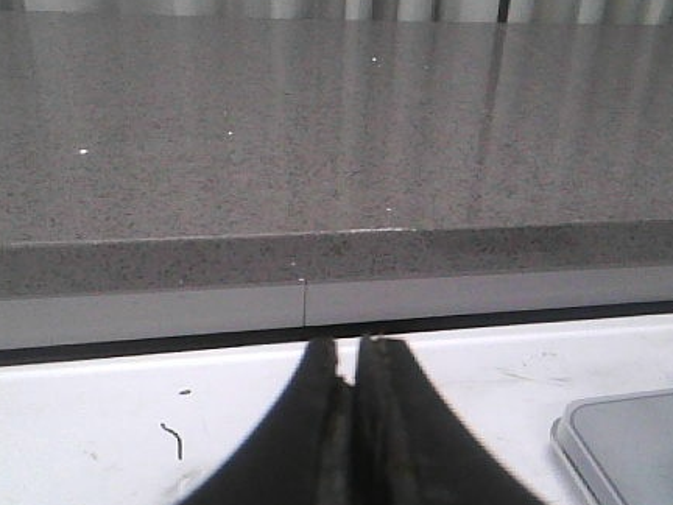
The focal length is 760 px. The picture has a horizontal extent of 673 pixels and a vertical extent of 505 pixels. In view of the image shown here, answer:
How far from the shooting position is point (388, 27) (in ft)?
3.577

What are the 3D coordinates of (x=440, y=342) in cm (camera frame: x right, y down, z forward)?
(8.1, 7.0, 59.8)

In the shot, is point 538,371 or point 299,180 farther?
point 299,180

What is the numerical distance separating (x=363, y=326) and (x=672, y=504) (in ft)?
0.847

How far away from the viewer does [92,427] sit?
1.646ft

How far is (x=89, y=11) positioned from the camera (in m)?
1.078

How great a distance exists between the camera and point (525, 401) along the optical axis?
0.541m

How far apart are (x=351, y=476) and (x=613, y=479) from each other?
1.252ft

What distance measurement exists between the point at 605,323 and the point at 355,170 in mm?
242

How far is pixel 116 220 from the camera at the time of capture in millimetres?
544

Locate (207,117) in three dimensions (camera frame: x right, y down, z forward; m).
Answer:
(-0.123, -0.129, 0.730)

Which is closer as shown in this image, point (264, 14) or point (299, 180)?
point (299, 180)

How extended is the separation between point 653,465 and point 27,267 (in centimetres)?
40.9

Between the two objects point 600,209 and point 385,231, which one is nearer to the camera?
point 385,231

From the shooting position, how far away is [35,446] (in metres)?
0.486

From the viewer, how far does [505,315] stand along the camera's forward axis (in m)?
0.614

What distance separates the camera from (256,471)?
8.2 centimetres

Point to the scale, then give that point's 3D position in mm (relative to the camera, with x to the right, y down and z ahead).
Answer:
(625, 479), at (161, 126, 430)
